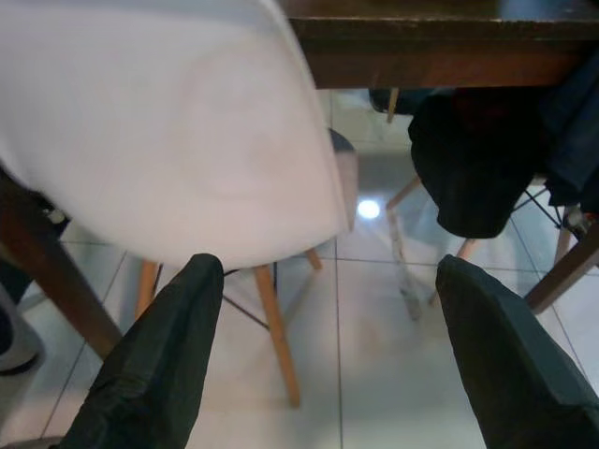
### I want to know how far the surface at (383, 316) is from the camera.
Around 89.0 centimetres.

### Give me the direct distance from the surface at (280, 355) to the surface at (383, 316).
Around 31.4 centimetres.

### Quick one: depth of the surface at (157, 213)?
Around 34.5 centimetres.

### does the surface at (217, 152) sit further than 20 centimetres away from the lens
Yep.

